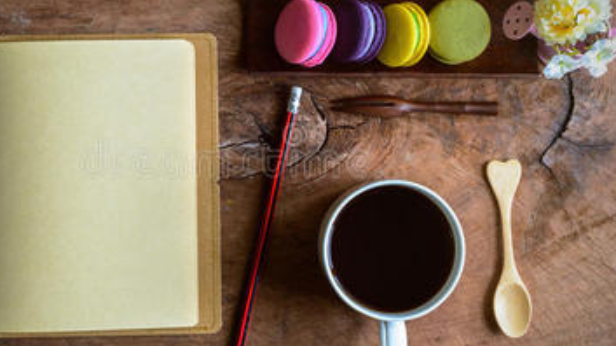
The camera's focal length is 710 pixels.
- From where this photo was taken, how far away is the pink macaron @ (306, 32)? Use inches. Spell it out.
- eighteen inches
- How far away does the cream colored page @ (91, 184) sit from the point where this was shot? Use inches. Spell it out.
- nineteen inches
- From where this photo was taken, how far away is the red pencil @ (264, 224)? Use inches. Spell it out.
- nineteen inches
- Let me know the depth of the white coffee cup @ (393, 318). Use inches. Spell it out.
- seventeen inches
